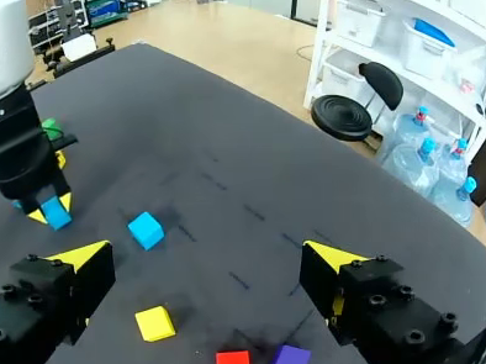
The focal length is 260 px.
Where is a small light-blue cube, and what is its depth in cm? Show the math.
Position in the image: (147, 230)
Edges: (135, 219), (158, 242)
Size in the image = √((158 - 135)² + (242 - 219)²) = 33 px
Actual size ≈ 3.9 cm
Depth = focal length · actual size / size in the image = 260 · 3.9 / 33 = 30.7 cm
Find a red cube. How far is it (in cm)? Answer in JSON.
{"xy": [231, 363], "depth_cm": 18.6}
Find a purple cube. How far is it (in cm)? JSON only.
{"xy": [291, 359], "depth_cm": 18.4}
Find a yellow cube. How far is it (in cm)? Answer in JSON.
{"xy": [154, 323], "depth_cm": 21.4}
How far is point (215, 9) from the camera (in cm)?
338.4
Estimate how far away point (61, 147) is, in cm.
26.6
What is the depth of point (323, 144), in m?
0.425
